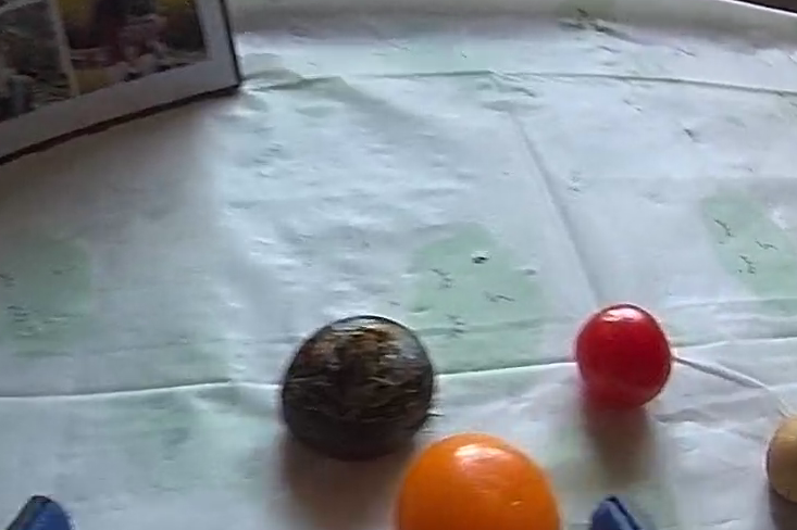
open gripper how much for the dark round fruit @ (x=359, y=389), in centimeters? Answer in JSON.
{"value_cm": 3.9}
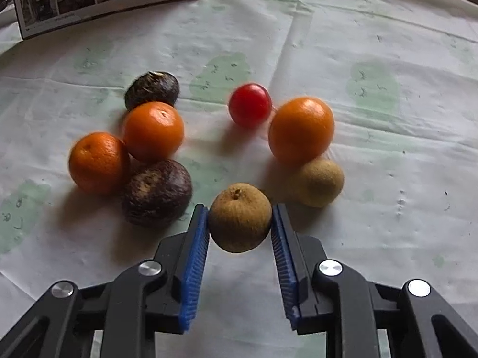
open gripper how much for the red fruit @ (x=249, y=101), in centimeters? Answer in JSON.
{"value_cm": 2.8}
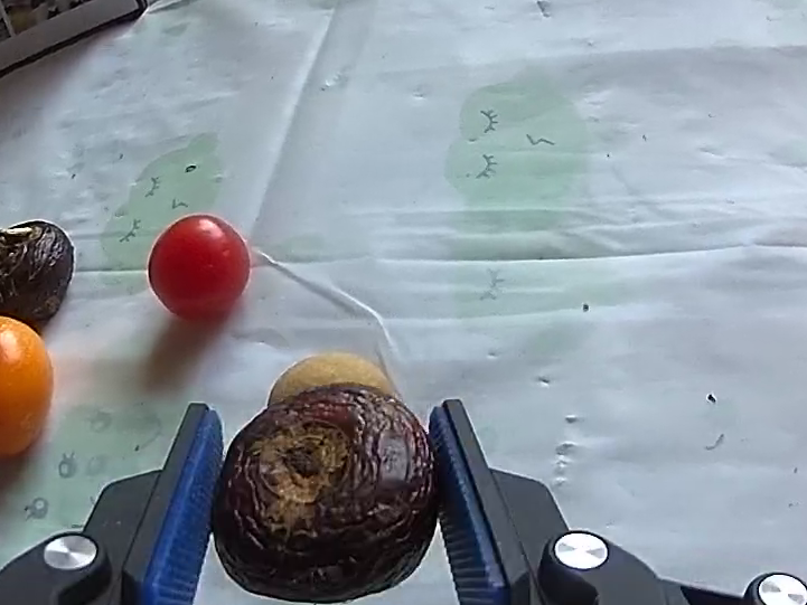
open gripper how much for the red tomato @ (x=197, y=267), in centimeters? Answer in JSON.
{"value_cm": 2.9}
